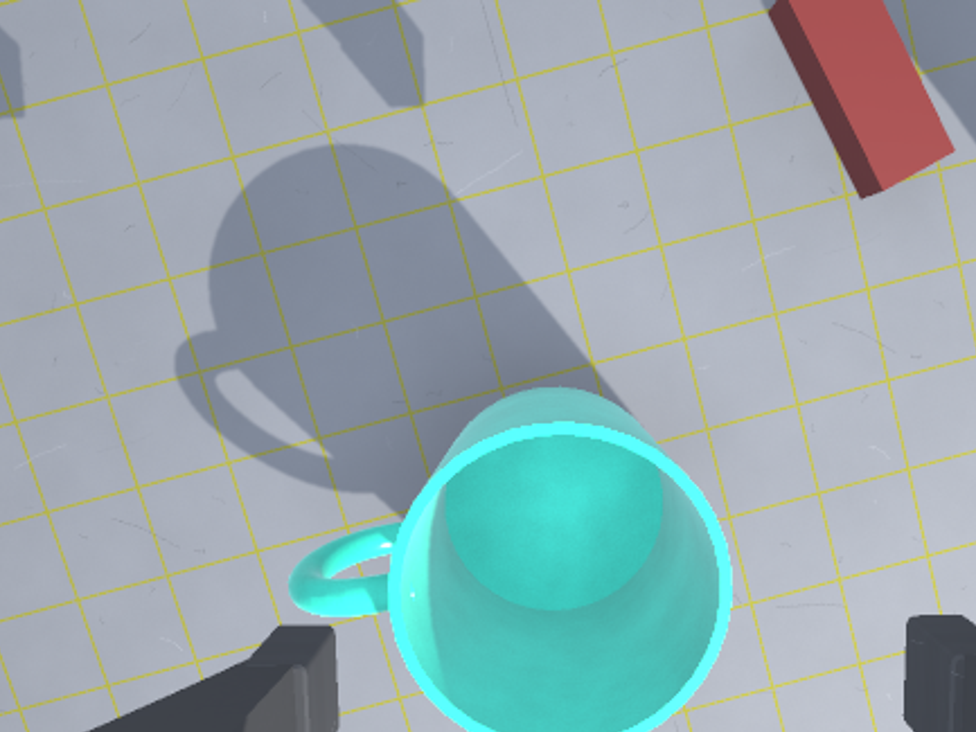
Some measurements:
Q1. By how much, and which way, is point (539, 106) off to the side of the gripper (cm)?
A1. 1.7 cm left, roughly.

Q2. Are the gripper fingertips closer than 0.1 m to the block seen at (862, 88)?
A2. No

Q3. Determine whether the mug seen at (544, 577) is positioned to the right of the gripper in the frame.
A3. No

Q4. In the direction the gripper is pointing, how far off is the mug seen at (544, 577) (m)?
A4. 0.156 m more.

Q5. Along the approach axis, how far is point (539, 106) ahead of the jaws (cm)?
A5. Still 16.0 cm.

